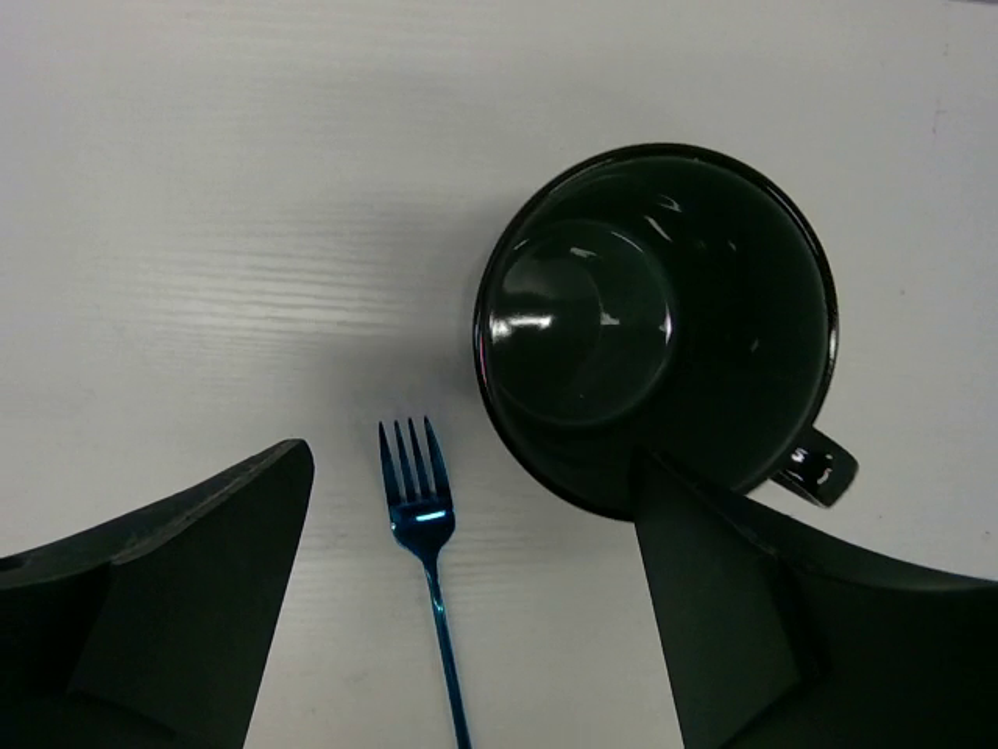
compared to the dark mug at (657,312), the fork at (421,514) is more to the left in this shot.
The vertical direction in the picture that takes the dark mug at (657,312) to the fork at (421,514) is down.
